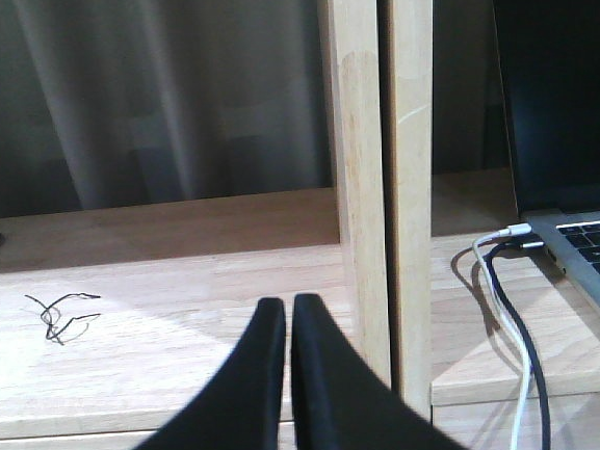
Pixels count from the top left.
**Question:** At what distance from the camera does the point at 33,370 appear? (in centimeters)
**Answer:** Roughly 36.0cm.

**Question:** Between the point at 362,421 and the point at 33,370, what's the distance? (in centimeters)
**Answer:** That's roughly 35.5cm.

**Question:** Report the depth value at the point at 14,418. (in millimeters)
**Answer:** Approximately 326mm.

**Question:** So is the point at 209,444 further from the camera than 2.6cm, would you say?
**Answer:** yes

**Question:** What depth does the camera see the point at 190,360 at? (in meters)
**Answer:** About 0.354m from the camera.

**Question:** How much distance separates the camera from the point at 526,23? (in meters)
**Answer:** The depth is 0.439m.

